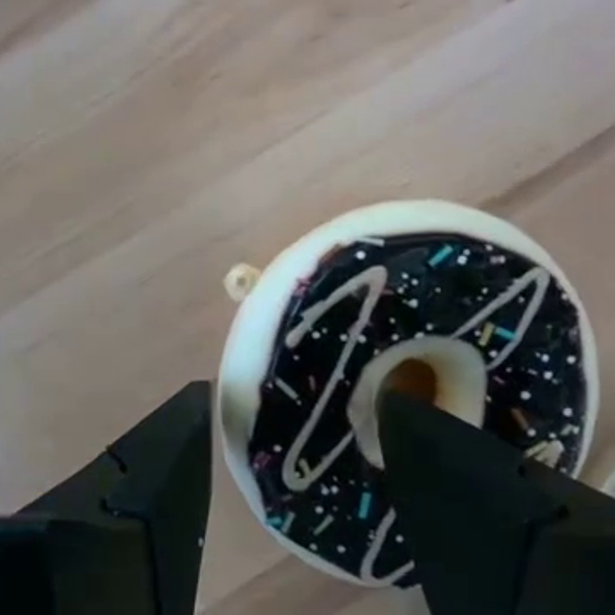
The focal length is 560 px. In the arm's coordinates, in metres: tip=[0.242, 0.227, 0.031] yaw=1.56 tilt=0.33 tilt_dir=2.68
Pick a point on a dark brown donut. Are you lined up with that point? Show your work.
Dark brown donut: at (438, 344)
Where the gripper would land: (305, 408)
Offset right in the image ≈ 0.024 m
Offset up in the image ≈ 0.013 m
Image right, in the arm's axes = (cos(yaw), sin(yaw)) = (cos(1.56), sin(1.56)) = (0.011, 1.000)
Image up, in the arm's axes = (-sin(yaw), cos(yaw)) = (-1.000, 0.011)
Move = offset right · image right + offset up · image up = 0.024 · (0.011, 1.000) + 0.013 · (-1.000, 0.011) = (-0.013, 0.024) m
Target = tip + move = (0.242, 0.227) + (-0.013, 0.024) = (0.229, 0.251) m
Length of the move = √((-0.013)² + 0.024²) = 0.027 m
Lined up (within 0.02 m)? 0.027 ≥ 0.02, so no
